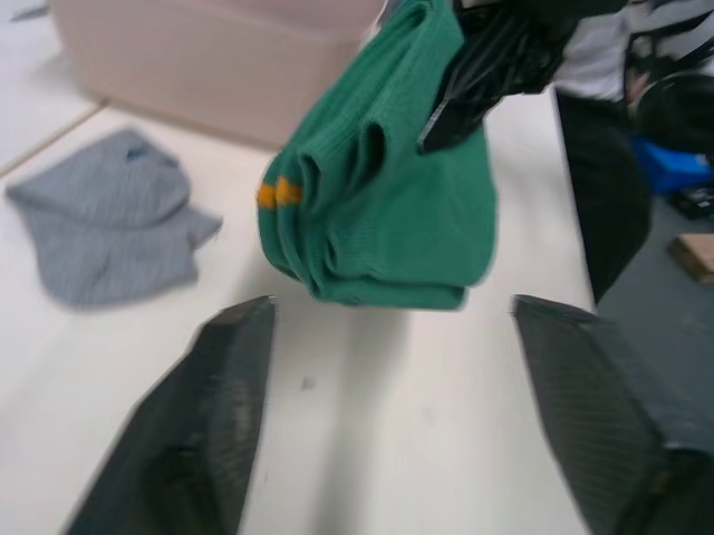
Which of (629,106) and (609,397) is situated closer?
(609,397)

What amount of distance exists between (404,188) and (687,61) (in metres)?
0.242

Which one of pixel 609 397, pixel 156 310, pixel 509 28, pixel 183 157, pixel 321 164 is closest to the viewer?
pixel 609 397

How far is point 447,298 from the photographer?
0.171m

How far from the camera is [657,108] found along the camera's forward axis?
292mm

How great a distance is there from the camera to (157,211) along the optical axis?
0.265 m

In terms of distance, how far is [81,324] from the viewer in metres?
0.221

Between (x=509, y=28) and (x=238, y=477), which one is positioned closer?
(x=238, y=477)

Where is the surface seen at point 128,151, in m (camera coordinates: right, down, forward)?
(-0.148, -0.075, 0.284)

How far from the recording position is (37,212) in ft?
0.830

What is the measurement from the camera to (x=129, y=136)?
293 mm

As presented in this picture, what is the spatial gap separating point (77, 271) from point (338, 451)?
0.550 ft

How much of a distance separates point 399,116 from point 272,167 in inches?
1.73

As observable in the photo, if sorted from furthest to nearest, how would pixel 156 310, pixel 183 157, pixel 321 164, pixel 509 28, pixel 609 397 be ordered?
pixel 183 157 → pixel 156 310 → pixel 509 28 → pixel 321 164 → pixel 609 397

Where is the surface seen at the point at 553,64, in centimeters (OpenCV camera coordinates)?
(8.5, -8.7, 18.7)

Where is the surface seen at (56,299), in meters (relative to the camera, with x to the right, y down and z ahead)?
(-0.156, 0.017, 0.227)

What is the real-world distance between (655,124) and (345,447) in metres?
0.295

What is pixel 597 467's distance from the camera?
64mm

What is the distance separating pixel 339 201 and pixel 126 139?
21.9 centimetres

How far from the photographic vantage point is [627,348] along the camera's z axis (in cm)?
6.5

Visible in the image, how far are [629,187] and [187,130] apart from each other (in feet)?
2.785

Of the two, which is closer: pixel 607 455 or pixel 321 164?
pixel 607 455

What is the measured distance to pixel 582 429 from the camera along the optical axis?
6.8cm
